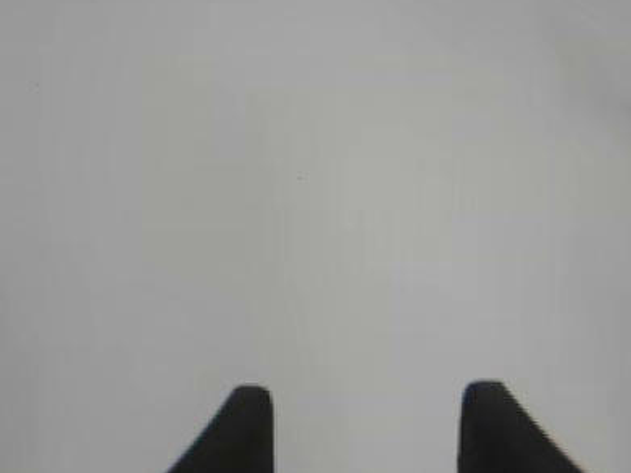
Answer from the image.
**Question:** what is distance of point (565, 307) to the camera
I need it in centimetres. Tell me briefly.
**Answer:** From the lens, point (565, 307) is about 41.7 centimetres away.

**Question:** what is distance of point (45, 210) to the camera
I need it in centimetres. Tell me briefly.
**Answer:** From the lens, point (45, 210) is about 49.0 centimetres away.

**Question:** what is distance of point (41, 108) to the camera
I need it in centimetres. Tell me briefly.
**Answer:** From the lens, point (41, 108) is about 54.9 centimetres away.

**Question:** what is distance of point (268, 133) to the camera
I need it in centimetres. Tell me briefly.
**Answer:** From the lens, point (268, 133) is about 51.7 centimetres away.

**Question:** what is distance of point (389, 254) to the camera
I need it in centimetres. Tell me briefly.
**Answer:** From the lens, point (389, 254) is about 44.8 centimetres away.

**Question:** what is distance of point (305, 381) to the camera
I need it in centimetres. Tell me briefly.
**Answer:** From the lens, point (305, 381) is about 40.2 centimetres away.

